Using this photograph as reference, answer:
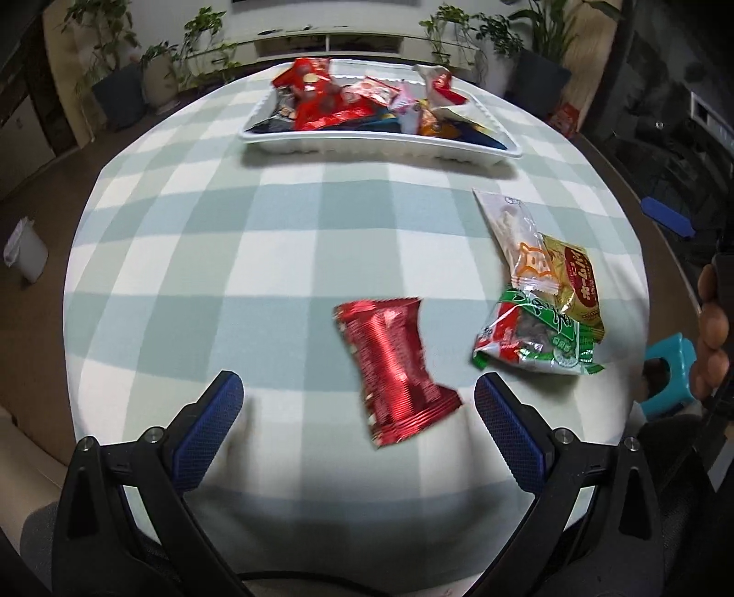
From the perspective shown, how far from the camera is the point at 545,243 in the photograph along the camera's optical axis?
19.1 cm

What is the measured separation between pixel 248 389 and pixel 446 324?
0.385 ft

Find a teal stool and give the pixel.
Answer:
(667, 374)

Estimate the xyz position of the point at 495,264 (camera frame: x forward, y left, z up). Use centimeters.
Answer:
(18.5, -9.8, 2.2)

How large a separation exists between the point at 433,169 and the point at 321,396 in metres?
0.222

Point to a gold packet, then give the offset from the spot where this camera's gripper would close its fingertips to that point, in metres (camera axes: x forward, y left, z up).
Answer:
[575, 280], offset (0.037, -0.165, 0.046)

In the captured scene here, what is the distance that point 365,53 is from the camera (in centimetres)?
150.0

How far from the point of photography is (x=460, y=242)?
193 mm

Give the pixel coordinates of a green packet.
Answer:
(536, 342)

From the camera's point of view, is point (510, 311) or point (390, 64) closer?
point (510, 311)

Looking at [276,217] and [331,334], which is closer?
[331,334]

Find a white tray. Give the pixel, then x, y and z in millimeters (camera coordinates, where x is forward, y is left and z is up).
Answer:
(380, 140), at (231, -21, 142)

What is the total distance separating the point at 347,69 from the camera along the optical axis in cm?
41.5

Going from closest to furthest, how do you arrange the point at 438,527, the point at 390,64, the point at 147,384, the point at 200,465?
the point at 200,465
the point at 438,527
the point at 147,384
the point at 390,64

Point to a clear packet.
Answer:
[518,239]

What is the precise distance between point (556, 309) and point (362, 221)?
15.4 centimetres

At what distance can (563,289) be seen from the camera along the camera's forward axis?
166mm

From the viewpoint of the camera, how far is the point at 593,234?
21.4 centimetres

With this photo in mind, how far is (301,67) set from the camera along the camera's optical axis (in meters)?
0.218

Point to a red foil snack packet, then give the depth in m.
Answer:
[394,368], 0.141 m

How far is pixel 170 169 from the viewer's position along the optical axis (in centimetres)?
24.5

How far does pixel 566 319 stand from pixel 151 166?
1.440 ft

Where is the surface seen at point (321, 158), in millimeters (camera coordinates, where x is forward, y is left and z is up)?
(247, 35, 132)
